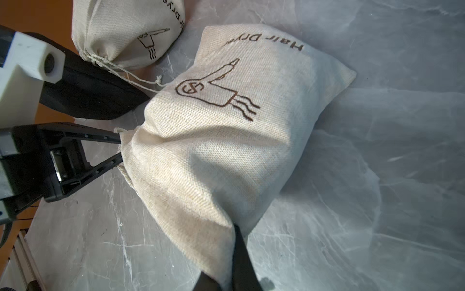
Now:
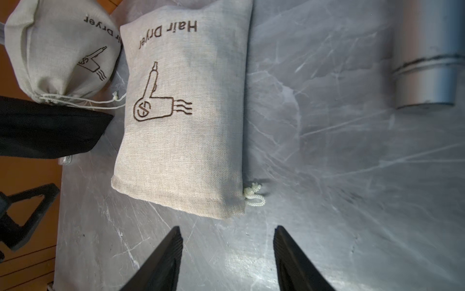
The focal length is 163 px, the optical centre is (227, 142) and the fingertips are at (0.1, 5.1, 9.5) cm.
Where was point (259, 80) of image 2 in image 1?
[339, 146]
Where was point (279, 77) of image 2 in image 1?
[365, 156]
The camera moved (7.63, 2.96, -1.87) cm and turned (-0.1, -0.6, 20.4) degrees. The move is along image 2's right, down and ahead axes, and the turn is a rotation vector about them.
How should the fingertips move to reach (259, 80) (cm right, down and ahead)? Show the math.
Match in image 1: (339, 146)
Lens distortion: small
Corrected for the turn = (339, 146) rotated by (0.1, 0.6, -20.4) degrees = (336, 106)
Disparity in x = 336 - 259 = 77 px
Pixels from centre = 336 - 227 = 109 px
Depth = (focal length * move right - pixels from centre * move ahead) / disparity = (163 * 7.63 - 109 * (-1.87)) / 77 = (1243.69 - (-203.83)) / 77 = 1447.52 / 77 = 18.8 cm
Right of the camera ≈ 3.7 cm
Down from the camera ≈ -6.6 cm
Offset = (right, down, depth) - fingertips = (3.7, -6.6, 18.8) - (0.1, 5.1, 9.5) = (3.6, -11.7, 9.3) cm
If I closed now, would that point be between the fingertips? no
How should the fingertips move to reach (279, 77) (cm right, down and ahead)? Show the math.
Match in image 1: (365, 156)
Lens distortion: small
Corrected for the turn = (365, 156) rotated by (0.1, 0.6, -20.4) degrees = (364, 106)
Disparity in x = 364 - 279 = 85 px
Pixels from centre = 364 - 227 = 137 px
Depth = (focal length * move right - pixels from centre * move ahead) / disparity = (163 * 7.63 - 137 * (-1.87)) / 85 = (1243.69 - (-256.19)) / 85 = 1499.88 / 85 = 17.6 cm
Right of the camera ≈ 5.6 cm
Down from the camera ≈ -6.4 cm
Offset = (right, down, depth) - fingertips = (5.6, -6.4, 17.6) - (0.1, 5.1, 9.5) = (5.5, -11.5, 8.1) cm
If I closed now, would that point be between the fingertips? no
